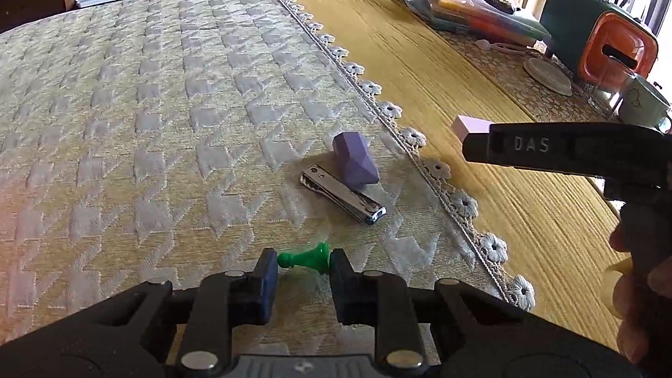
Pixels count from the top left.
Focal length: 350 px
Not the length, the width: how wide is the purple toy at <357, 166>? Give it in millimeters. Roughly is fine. about 21 mm
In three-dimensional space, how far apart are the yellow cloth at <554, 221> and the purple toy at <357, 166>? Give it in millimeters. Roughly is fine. about 159 mm
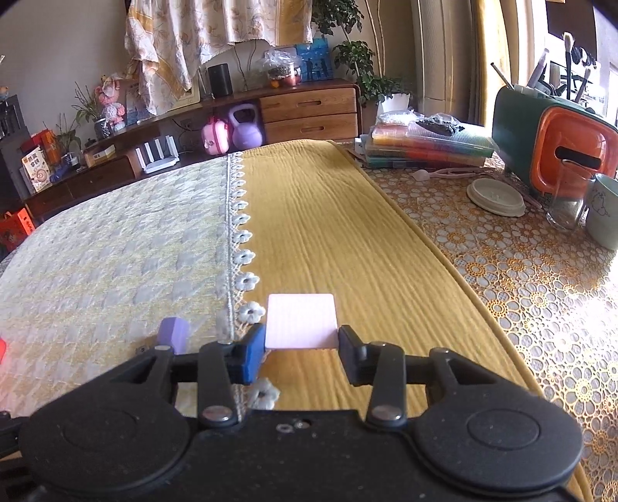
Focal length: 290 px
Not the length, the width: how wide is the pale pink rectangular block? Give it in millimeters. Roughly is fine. about 36 mm
